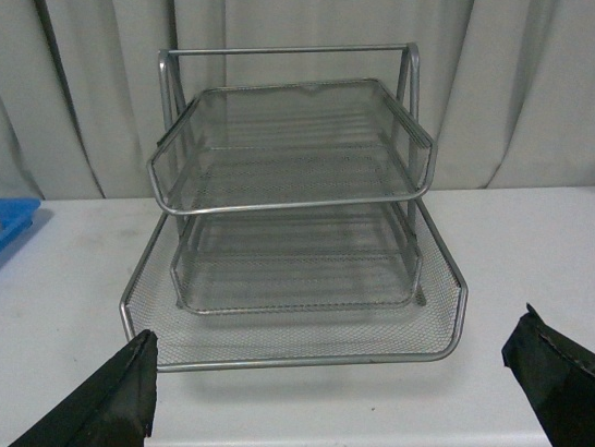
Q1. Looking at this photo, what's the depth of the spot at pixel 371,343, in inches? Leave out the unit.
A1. 13.3

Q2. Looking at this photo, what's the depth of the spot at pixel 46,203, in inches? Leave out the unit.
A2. 29.3

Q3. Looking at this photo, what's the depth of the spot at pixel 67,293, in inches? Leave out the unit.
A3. 21.0

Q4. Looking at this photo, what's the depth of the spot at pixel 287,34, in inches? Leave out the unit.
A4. 24.2

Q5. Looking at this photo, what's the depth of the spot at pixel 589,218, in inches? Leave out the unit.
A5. 26.2

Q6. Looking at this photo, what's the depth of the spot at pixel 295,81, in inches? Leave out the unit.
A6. 25.6

